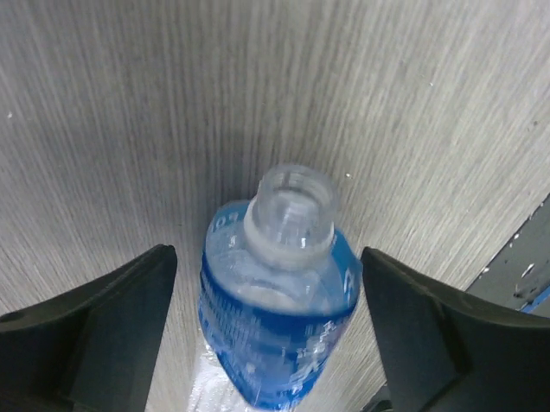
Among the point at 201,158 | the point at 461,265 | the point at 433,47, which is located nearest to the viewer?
the point at 433,47

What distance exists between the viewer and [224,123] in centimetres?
12.3

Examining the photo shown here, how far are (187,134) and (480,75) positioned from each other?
0.107 m

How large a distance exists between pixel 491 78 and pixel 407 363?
0.338ft

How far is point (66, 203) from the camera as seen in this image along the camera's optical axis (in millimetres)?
140

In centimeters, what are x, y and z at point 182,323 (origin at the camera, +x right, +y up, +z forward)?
(-5.9, -7.4, 21.4)

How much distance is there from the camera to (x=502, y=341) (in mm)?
61

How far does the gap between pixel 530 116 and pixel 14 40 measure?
18.1cm

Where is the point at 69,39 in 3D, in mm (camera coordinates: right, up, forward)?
(-60, 49, 99)

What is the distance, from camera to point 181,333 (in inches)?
8.78

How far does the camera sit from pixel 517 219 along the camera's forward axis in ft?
0.583

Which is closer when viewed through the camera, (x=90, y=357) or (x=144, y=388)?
(x=90, y=357)

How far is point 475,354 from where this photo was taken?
6.9 cm

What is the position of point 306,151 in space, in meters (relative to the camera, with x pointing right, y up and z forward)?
(0.012, 0.022, 0.135)

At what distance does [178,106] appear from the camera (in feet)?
0.383

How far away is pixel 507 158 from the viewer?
14.8 centimetres

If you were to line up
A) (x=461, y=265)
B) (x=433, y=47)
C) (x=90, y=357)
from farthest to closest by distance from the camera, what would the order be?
(x=461, y=265)
(x=433, y=47)
(x=90, y=357)

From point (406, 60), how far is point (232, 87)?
5.9 cm

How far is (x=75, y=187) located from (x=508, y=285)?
259 mm

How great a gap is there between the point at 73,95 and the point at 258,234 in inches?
3.02

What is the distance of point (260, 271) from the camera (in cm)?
12.0

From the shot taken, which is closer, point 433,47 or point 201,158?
point 433,47

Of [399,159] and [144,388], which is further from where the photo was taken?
[399,159]
